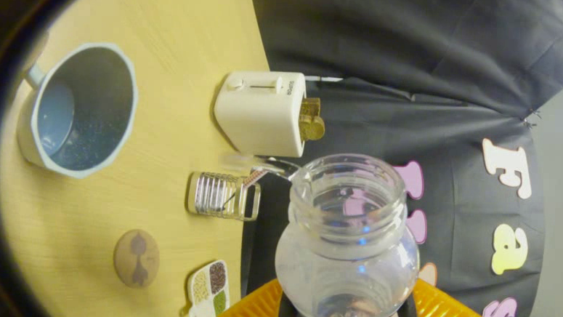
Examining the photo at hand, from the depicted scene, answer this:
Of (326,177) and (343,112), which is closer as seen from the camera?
(326,177)

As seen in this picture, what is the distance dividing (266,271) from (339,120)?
2.265 feet

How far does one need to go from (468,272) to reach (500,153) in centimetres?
64.2

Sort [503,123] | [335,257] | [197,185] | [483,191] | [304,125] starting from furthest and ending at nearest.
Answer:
[503,123] > [483,191] > [304,125] > [197,185] > [335,257]

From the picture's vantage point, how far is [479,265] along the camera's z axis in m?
0.557

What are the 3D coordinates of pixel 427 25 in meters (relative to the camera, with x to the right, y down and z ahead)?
(0.437, -0.545, 0.579)

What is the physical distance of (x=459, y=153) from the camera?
770 millimetres

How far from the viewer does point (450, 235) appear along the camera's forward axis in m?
0.637

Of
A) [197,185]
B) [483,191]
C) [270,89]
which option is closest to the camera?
[197,185]

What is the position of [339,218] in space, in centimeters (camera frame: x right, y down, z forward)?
(1.7, 2.1, 6.8)

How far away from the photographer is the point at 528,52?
0.454 m

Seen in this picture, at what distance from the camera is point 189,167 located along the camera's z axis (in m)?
0.383

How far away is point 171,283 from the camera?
11.33 inches

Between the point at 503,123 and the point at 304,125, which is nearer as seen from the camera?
the point at 304,125

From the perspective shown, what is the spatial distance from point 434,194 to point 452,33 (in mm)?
700

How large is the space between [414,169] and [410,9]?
0.664 meters

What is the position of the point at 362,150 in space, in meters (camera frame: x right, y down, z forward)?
(0.294, -0.038, 0.843)

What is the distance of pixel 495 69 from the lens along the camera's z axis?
62.9 centimetres

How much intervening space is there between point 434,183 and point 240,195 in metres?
0.718

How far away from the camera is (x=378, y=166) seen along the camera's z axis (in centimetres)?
8.2

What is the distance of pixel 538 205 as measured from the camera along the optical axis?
0.593 metres

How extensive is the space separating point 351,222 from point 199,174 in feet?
1.149

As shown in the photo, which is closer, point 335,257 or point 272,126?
point 335,257
